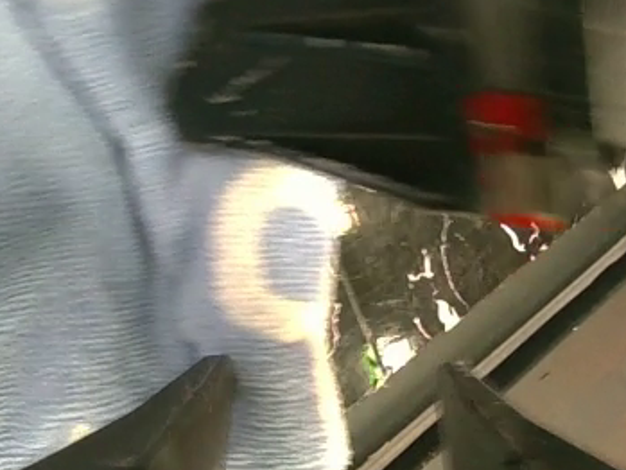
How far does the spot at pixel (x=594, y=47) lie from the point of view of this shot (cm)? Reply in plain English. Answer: The range from the camera to the spot at pixel (x=594, y=47) is 7 centimeters.
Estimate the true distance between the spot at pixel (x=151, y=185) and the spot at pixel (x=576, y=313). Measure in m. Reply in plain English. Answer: The distance of the spot at pixel (x=151, y=185) from the spot at pixel (x=576, y=313) is about 0.21 meters.
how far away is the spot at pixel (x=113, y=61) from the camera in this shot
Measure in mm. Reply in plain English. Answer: The spot at pixel (x=113, y=61) appears at a camera distance of 149 millimeters.
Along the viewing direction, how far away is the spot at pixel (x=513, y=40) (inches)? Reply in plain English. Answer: The spot at pixel (x=513, y=40) is at a depth of 3 inches.
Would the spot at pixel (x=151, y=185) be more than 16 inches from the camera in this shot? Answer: no
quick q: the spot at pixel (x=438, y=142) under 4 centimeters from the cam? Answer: no
